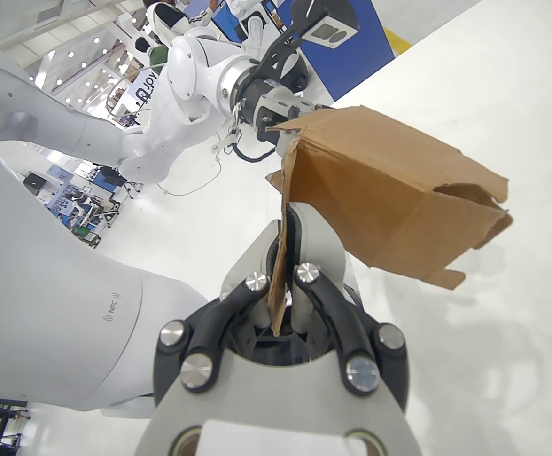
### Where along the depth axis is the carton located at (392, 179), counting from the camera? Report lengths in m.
0.11

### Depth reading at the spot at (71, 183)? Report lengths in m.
3.97

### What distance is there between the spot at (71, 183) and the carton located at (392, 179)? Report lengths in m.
5.52

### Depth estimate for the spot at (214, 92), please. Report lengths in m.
0.26

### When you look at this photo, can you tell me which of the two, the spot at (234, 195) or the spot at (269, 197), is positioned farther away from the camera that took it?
spot at (234, 195)

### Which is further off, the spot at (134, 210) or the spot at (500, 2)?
spot at (134, 210)

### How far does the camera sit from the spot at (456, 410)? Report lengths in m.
0.22

